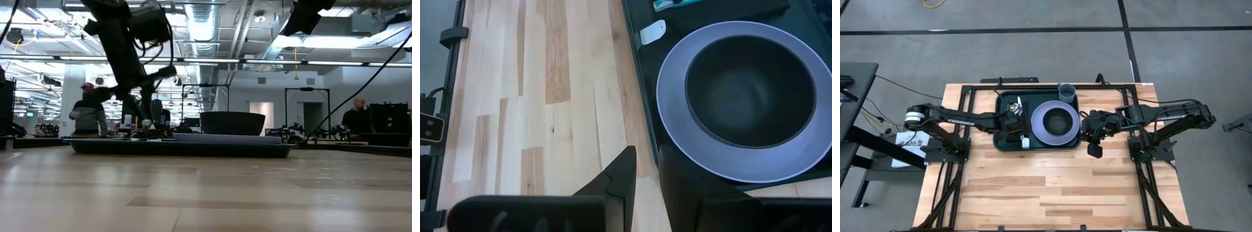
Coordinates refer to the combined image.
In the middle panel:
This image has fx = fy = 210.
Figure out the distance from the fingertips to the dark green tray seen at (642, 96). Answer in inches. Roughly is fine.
I'd put it at 9 inches.

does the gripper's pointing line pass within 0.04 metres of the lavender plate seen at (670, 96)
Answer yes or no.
No

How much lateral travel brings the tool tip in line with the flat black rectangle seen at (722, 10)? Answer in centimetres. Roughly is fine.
My estimate is 17 centimetres to the right.

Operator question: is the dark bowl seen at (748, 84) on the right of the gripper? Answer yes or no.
Yes

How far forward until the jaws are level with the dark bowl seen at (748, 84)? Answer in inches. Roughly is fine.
About 8 inches, forward only.

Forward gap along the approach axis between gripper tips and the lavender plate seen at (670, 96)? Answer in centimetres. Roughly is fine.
Still 23 centimetres.

